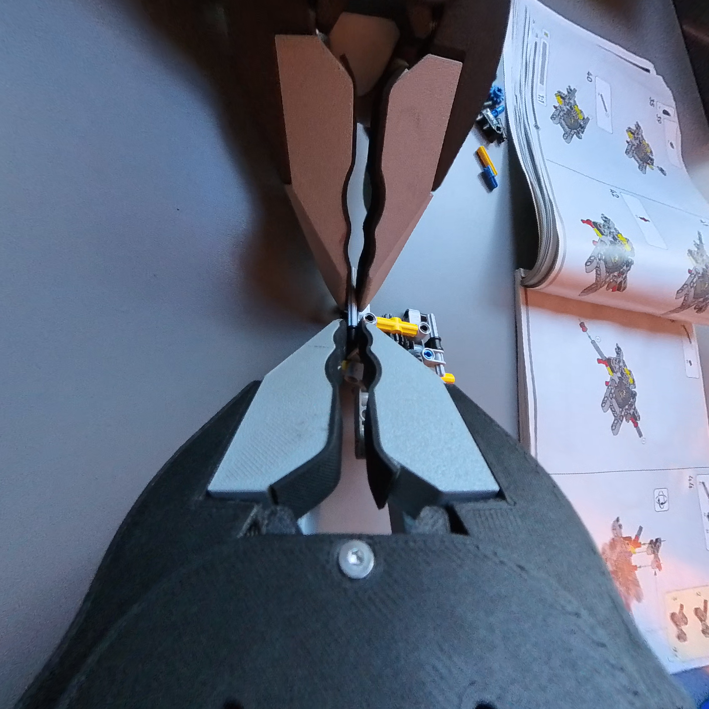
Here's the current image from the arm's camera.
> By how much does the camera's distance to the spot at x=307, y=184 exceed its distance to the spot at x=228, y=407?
3.1 centimetres
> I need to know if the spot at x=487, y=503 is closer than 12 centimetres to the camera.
Yes
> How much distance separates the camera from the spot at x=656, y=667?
4.2 centimetres
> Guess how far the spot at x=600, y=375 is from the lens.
21.8 centimetres
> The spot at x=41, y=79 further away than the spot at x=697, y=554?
No
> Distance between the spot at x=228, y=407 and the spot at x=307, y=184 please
9.0 centimetres
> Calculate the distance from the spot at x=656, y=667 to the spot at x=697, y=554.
30.1 centimetres
